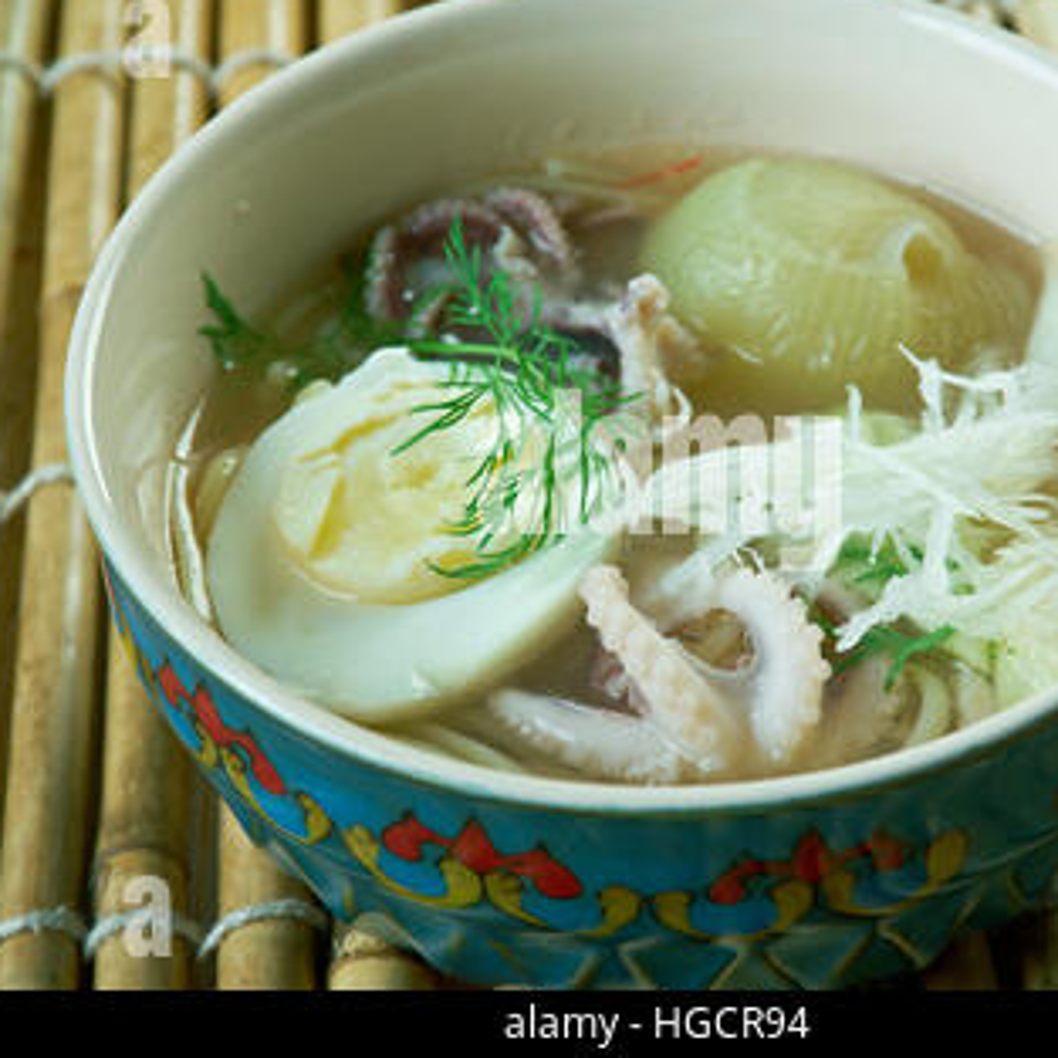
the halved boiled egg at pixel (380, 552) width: 40 mm
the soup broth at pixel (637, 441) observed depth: 346 mm
